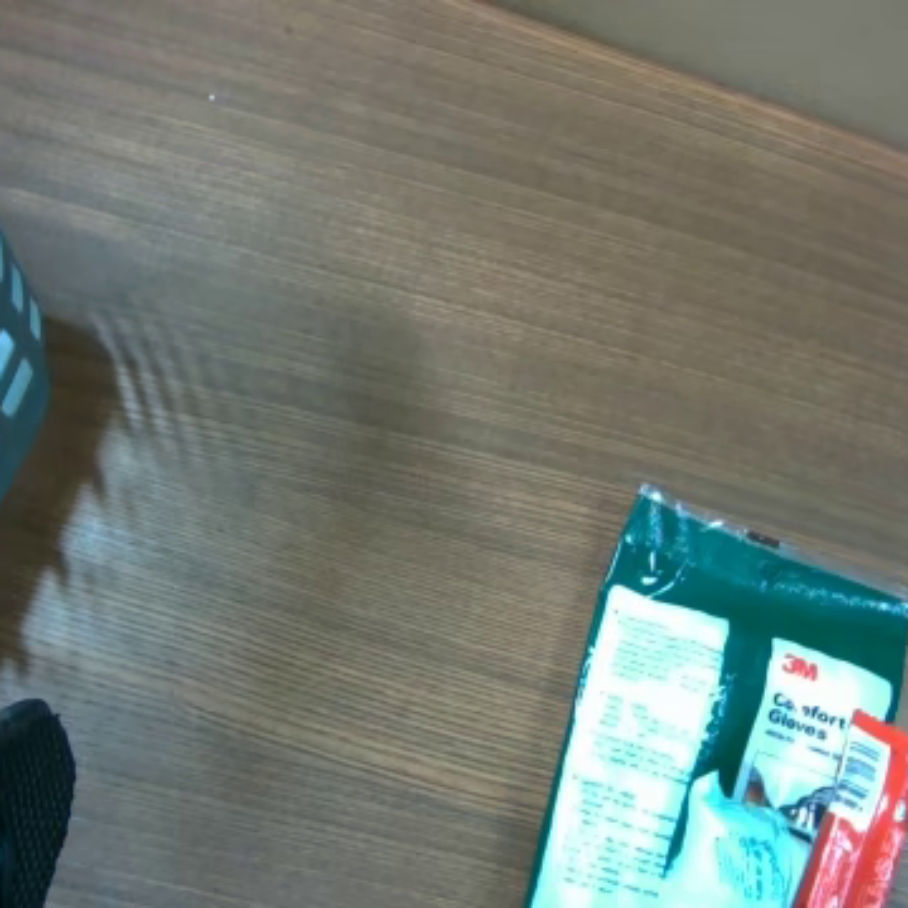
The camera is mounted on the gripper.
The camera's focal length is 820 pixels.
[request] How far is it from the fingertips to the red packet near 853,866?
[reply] 294 millimetres
